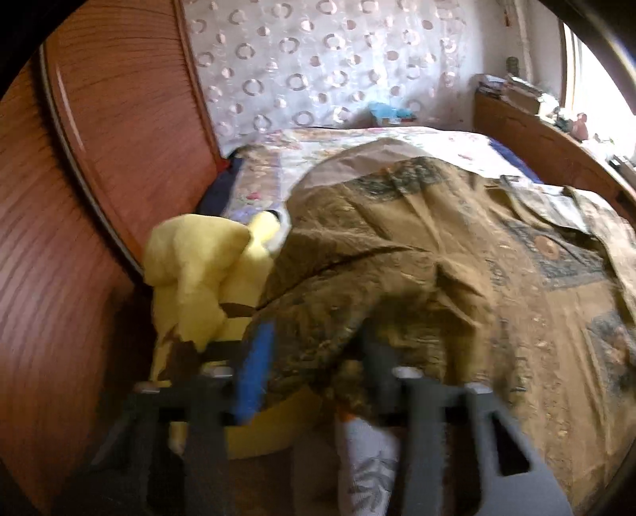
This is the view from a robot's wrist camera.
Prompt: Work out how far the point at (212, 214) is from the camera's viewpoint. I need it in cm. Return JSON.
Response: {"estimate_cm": 67.8}

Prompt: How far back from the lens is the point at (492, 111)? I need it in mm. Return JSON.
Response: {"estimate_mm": 1270}

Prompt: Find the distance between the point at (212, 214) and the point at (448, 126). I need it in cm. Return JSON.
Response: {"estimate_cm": 202.9}

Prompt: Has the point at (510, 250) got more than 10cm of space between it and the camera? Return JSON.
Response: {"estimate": true}

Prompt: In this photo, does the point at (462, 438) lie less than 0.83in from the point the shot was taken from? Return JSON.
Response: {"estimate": false}

